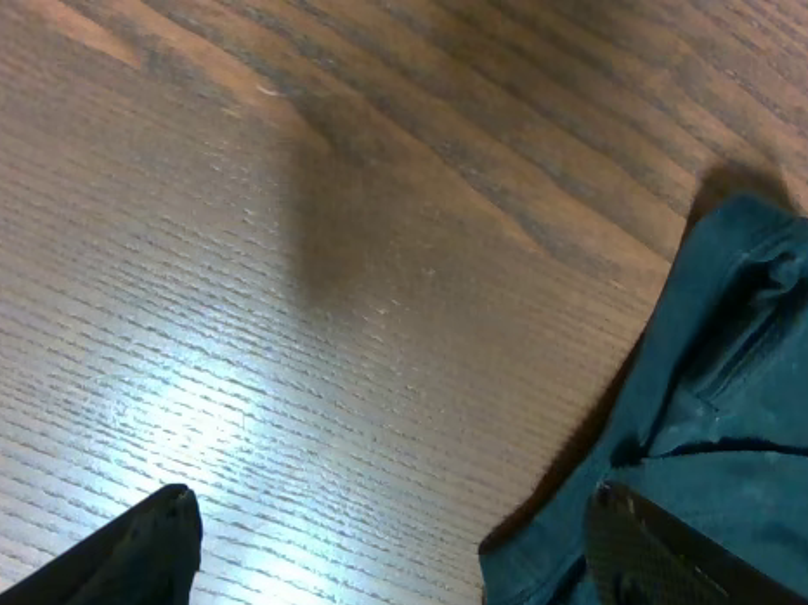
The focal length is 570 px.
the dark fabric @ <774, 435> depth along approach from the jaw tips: 0.100 m
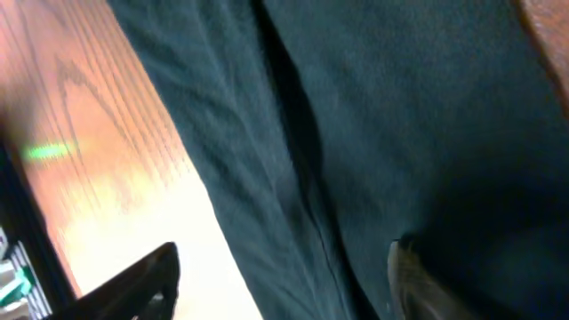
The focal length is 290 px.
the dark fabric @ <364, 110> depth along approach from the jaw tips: 0.026 m
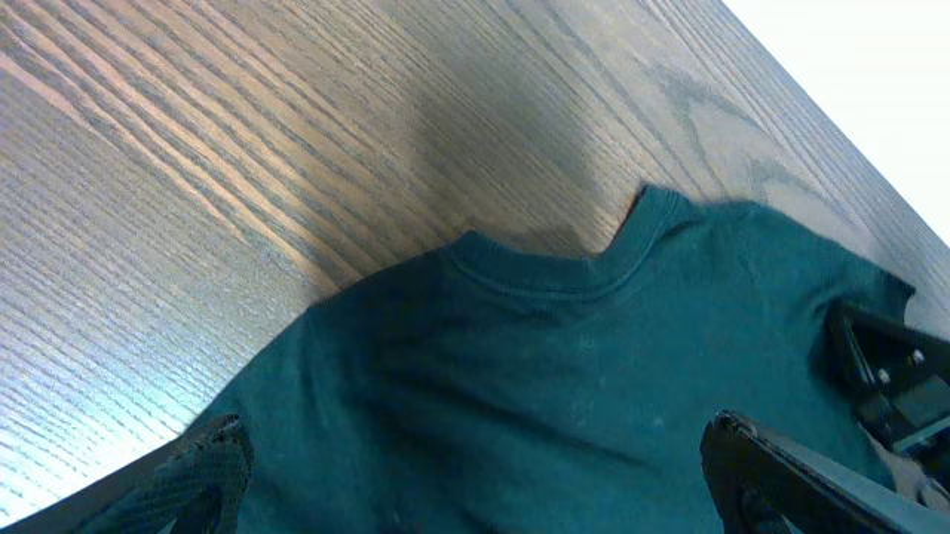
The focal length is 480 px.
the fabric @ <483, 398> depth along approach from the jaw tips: 0.124 m
